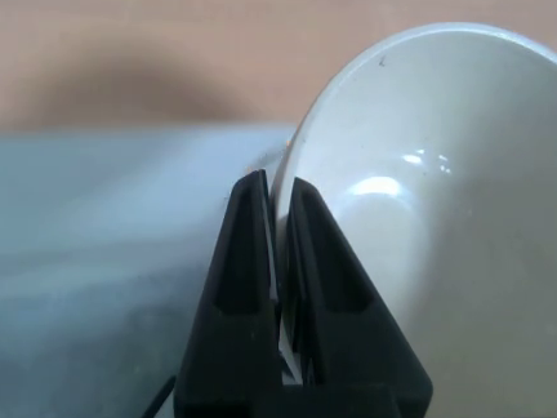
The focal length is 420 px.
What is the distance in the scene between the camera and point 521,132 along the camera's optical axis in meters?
0.16

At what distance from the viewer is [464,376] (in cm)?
16.2

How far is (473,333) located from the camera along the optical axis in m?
0.17

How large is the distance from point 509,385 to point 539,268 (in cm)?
4.6

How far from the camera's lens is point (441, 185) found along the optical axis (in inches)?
6.91

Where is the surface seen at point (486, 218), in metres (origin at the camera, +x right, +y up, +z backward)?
(0.084, -0.004, -0.177)

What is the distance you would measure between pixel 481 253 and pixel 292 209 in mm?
112

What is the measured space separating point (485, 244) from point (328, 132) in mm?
87

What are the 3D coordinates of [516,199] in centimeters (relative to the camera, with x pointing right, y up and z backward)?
(9.3, 0.4, -17.2)

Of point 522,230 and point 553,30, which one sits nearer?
point 522,230

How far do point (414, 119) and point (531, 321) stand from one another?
0.292 ft

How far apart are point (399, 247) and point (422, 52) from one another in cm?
7.6

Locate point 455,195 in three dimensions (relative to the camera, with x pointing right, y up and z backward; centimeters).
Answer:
(7.2, 0.6, -17.7)

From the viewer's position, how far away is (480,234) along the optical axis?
6.99 inches

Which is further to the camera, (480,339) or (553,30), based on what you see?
(553,30)

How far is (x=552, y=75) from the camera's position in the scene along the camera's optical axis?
143 mm

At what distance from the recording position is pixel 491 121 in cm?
16.0

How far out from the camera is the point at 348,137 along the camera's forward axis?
0.489ft

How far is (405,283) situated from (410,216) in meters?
0.03

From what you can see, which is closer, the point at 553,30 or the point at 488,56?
the point at 488,56

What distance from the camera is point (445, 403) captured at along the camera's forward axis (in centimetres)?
15.6
